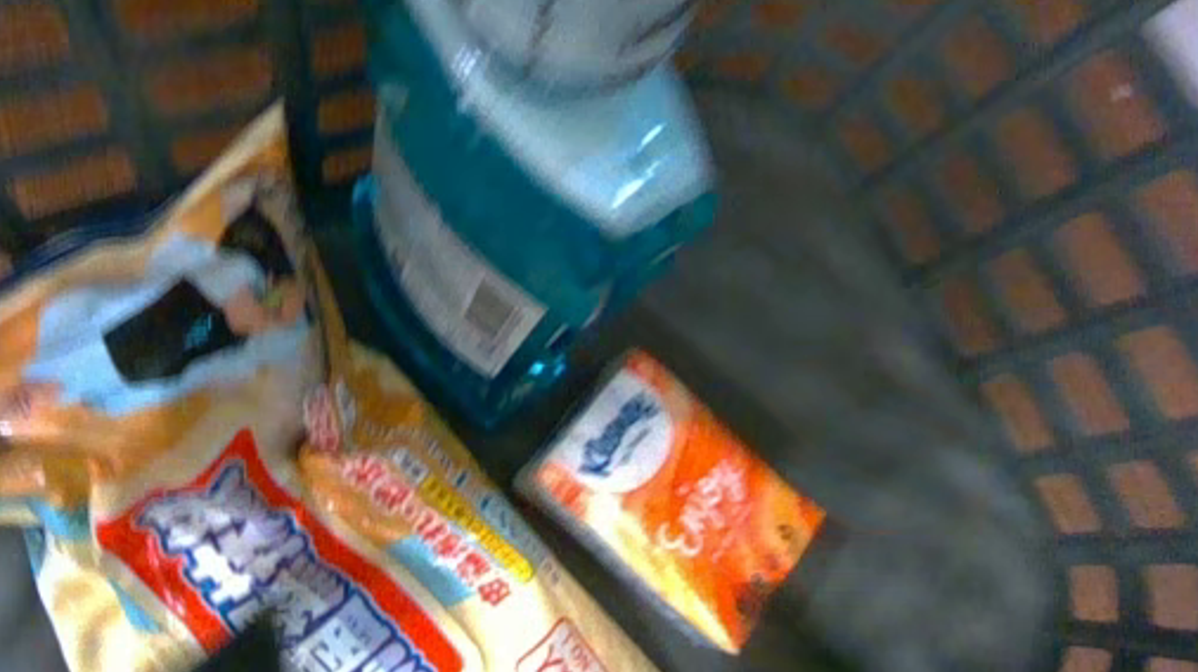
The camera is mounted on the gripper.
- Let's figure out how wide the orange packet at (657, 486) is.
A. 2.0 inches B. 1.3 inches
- A
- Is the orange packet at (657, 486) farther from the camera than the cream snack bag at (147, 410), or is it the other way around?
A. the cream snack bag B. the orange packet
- B
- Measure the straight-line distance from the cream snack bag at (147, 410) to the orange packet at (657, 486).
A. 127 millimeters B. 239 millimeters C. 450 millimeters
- A
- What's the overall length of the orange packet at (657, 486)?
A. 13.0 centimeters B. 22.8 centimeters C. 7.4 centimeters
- C
